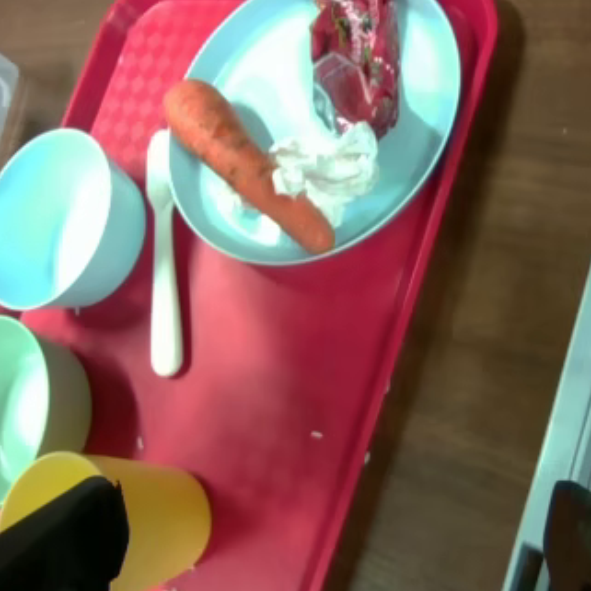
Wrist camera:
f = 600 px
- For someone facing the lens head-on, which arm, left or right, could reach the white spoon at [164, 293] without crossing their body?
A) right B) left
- A) right
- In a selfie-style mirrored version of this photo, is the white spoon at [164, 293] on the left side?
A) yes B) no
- B) no
